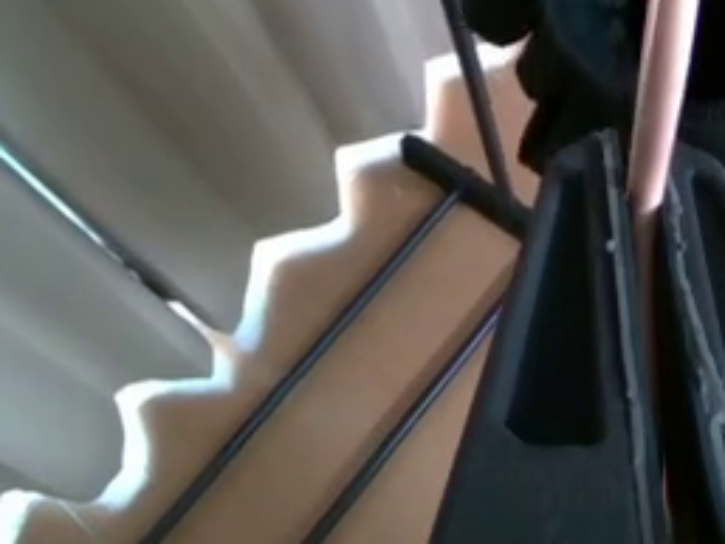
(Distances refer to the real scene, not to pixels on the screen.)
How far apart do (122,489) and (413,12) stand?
737mm

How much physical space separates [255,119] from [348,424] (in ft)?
1.347

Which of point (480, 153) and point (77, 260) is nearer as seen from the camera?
point (77, 260)

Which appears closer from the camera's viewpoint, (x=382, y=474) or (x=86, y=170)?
(x=86, y=170)

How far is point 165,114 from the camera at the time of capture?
1.056m

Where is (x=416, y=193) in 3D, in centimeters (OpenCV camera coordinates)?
(8.0, -11.6, 135.2)

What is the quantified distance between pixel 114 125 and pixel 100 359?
0.338 meters

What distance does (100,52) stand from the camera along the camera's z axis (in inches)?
37.67

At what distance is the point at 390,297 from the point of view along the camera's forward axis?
4.248ft

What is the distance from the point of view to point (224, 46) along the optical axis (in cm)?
98.3

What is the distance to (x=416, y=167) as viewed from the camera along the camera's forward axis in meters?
1.359

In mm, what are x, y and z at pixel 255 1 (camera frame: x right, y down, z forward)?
(-117, -307, 1065)

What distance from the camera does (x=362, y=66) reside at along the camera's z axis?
120.2 cm

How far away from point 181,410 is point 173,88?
475 millimetres

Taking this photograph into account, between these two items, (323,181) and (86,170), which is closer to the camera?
(86,170)

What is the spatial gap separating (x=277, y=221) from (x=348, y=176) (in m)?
0.142

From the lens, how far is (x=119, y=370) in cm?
124.0

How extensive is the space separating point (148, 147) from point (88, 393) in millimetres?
342

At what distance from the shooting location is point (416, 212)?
1338mm

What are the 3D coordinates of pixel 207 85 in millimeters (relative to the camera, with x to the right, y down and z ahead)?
(-160, -200, 1022)

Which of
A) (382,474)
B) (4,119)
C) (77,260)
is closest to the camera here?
(4,119)

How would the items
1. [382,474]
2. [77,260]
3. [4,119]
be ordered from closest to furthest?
[4,119], [77,260], [382,474]

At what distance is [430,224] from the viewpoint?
1312 millimetres
